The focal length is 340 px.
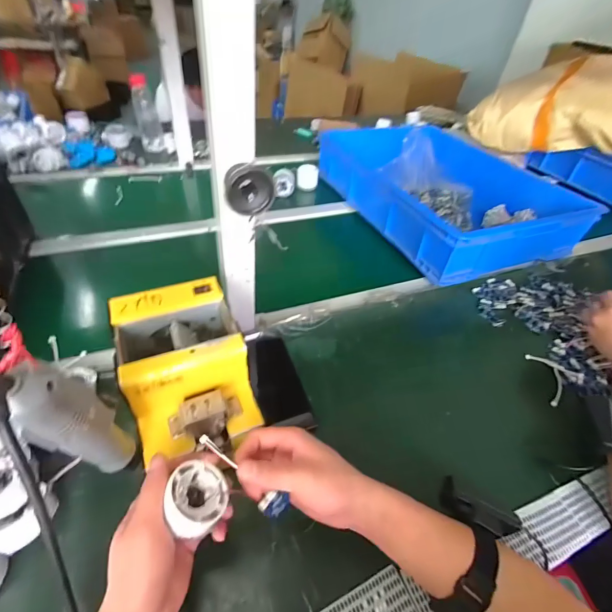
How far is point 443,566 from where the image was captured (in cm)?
29.0

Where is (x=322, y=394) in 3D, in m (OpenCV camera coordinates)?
(0.023, 0.126, 0.479)

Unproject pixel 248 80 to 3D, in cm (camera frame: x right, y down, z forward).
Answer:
(-5.3, -20.9, 31.6)

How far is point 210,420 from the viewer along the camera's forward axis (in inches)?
13.74

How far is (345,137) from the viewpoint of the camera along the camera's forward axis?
0.971m

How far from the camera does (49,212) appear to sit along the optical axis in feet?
3.294

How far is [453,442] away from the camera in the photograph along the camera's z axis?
440 millimetres

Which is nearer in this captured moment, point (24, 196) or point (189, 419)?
point (189, 419)

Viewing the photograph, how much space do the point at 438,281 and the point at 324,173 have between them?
0.534 m

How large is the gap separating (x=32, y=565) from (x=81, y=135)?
118.9 cm

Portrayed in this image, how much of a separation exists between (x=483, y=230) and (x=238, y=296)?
0.558 metres

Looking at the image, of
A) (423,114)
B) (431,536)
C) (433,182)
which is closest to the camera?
(431,536)

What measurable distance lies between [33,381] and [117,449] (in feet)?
0.468

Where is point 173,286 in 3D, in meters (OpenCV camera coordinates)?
(-0.157, -0.023, 0.400)

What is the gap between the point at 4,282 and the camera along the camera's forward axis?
0.549 metres

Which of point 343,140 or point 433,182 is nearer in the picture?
point 433,182

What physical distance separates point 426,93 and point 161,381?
7.359ft

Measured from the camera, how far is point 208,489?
0.297 meters

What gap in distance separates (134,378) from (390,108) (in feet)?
7.741

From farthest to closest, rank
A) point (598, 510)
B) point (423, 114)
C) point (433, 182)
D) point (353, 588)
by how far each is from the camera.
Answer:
point (423, 114), point (433, 182), point (598, 510), point (353, 588)

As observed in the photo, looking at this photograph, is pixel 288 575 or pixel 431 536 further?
pixel 288 575

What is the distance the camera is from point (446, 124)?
4.737ft

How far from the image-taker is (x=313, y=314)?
1.888 feet
